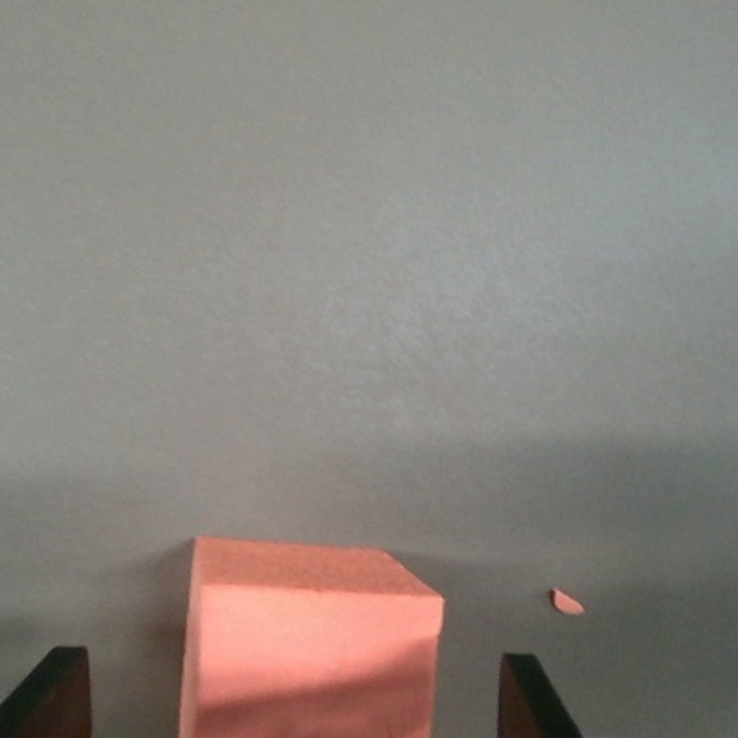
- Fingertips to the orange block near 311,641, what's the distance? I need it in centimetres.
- 2.4cm
